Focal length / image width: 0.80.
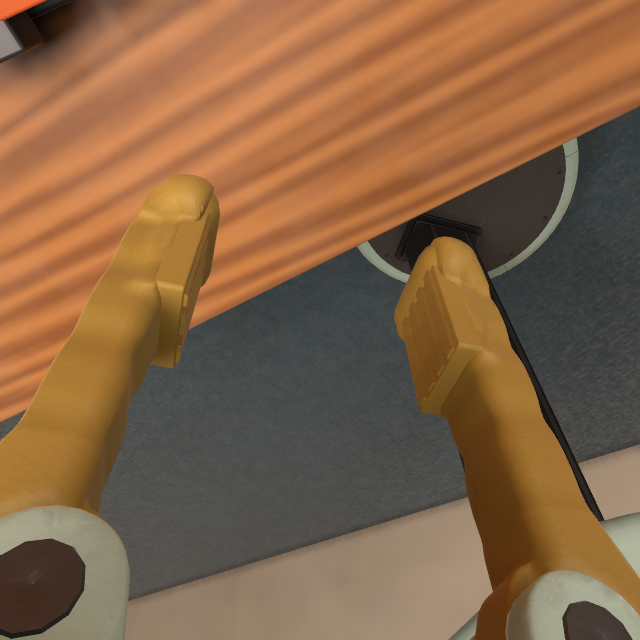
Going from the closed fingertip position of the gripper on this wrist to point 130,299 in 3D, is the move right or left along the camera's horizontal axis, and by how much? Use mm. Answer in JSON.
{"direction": "left", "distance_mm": 31}

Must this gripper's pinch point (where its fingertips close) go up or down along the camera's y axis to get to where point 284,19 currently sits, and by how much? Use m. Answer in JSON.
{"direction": "up", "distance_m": 0.130}

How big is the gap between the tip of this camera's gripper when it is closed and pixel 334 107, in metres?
0.174

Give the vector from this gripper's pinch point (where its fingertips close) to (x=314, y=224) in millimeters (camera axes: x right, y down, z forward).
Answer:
(-2, -44, 187)

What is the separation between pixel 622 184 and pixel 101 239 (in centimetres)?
116.8

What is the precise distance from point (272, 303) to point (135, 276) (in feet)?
4.074

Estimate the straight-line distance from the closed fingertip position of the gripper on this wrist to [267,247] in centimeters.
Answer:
20.1

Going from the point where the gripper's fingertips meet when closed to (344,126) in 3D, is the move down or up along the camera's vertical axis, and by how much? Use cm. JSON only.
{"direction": "up", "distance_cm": 9.1}

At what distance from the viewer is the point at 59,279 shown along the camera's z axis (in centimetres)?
34.5

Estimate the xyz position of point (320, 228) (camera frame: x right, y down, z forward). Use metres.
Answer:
(0.000, -0.057, 0.323)

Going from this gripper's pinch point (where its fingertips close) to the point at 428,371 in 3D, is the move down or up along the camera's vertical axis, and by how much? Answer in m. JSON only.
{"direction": "down", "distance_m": 0.027}

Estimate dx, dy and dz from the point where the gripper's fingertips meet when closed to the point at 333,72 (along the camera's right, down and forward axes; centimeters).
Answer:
(0.9, -11.2, 13.2)

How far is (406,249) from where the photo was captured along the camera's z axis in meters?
0.982

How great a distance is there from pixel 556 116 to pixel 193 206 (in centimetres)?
24.5

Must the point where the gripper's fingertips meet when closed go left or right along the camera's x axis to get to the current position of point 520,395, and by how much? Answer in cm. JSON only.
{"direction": "right", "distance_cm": 4.0}

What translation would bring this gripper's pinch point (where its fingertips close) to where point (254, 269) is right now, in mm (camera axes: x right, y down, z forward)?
(-42, -18, 207)

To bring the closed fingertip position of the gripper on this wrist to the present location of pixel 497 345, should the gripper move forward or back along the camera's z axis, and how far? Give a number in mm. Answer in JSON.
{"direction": "back", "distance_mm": 24}

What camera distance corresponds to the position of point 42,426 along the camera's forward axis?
67 millimetres

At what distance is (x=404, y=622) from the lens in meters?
1.704

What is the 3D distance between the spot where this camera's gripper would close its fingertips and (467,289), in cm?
3.9
